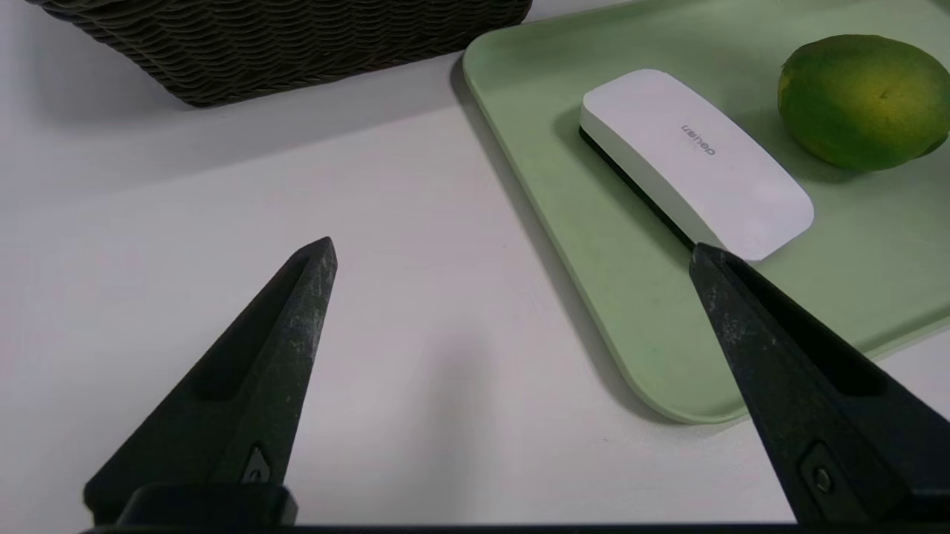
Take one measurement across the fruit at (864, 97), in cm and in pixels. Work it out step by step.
Actual size ≈ 6.9 cm
Endpoints: (864, 35), (864, 170)
Size in pixels = 170 - 35 = 135 px
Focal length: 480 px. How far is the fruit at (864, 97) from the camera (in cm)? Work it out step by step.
Depth = focal length · actual size / size in pixels = 480 · 6.9 / 135 = 24.5 cm
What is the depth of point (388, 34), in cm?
28.7
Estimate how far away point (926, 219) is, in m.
0.266
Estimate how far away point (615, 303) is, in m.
0.235
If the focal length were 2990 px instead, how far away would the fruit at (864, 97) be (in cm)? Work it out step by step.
Depth = focal length · actual size / size in pixels = 2990 · 6.9 / 135 = 152.8 cm
